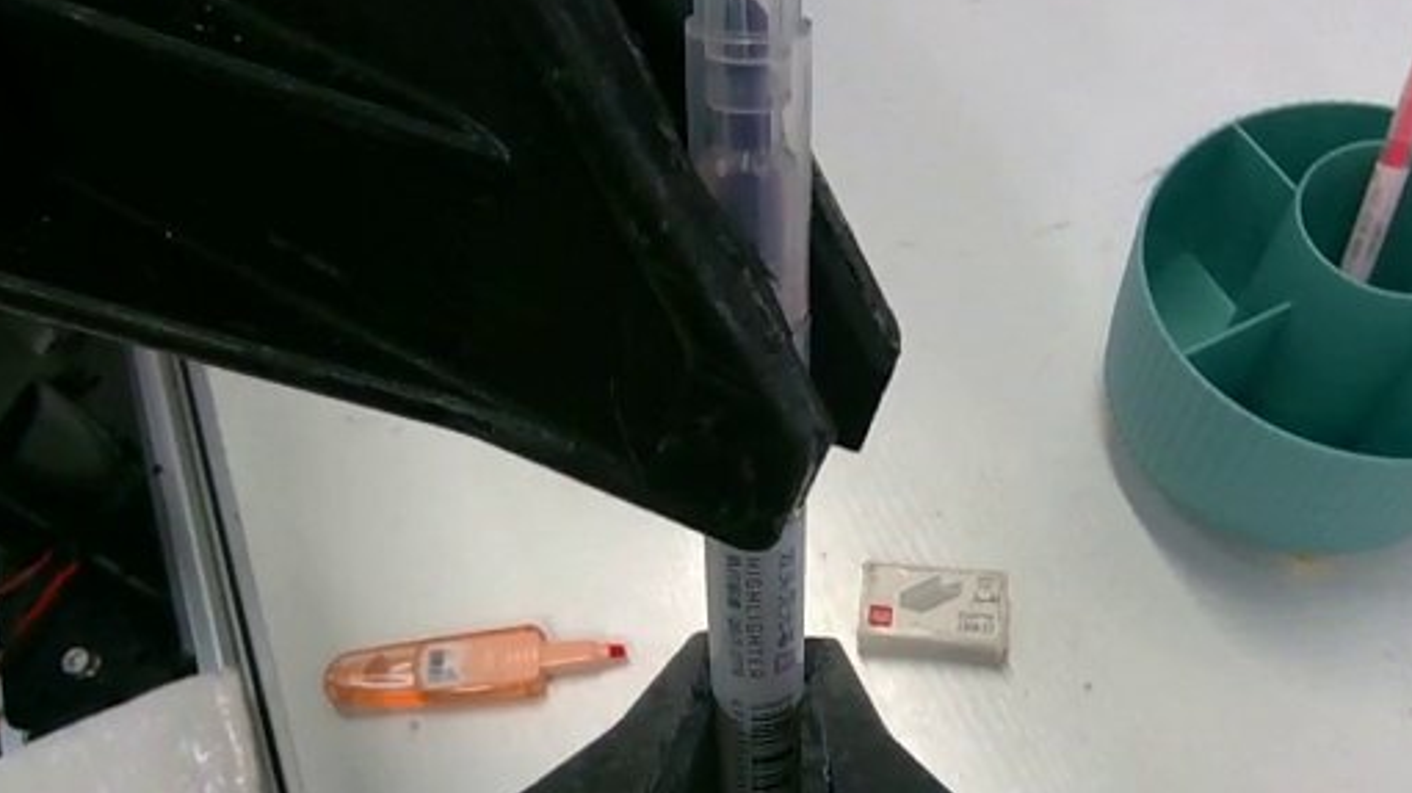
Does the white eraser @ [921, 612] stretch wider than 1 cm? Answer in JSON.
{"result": true}
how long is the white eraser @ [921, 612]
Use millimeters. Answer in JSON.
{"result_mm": 53}
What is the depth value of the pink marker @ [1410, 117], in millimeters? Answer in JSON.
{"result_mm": 330}
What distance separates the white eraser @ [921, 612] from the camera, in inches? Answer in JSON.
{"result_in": 15.7}
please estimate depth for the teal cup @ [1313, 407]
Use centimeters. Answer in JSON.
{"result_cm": 37.6}
